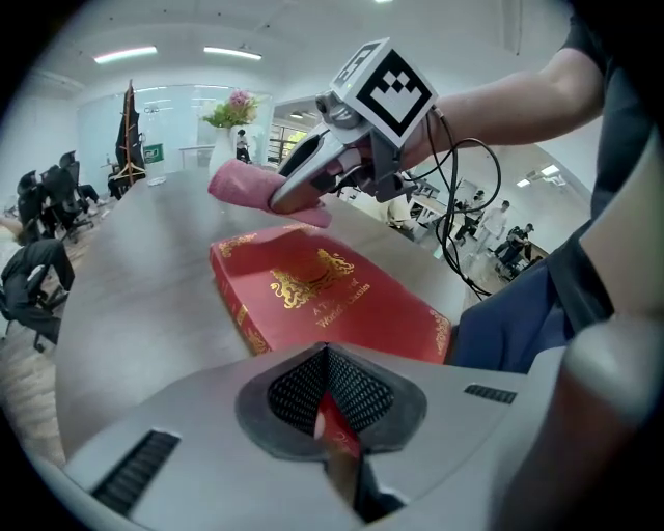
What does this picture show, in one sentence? It shows a gripper holding a pink cloth over a red and gold book on a table in a busy, white-walled room.
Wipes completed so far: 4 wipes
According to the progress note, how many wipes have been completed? 4 wipes have been completed.
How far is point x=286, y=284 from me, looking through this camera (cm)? 15.7 centimeters
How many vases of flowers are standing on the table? There is one vase of flowers on the table.
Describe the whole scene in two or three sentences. In a bright office-like room, a person uses a hand-held gripper with a black-and-white marker to hold a pink cloth above a red book with gold decoration on a grey table. Another gripper is seen close up at the bottom of the view. Behind the table are a vase of flowers, a coat stand, black chairs and several people.
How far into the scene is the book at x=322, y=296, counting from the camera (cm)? 15.8 centimeters
